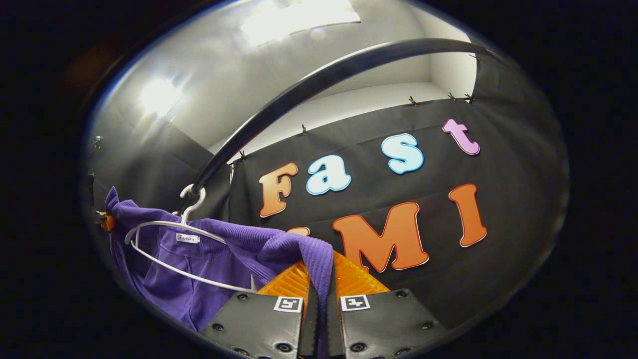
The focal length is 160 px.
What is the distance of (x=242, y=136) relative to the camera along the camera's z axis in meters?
0.14

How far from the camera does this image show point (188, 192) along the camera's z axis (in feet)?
0.81

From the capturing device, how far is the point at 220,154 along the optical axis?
0.512 feet
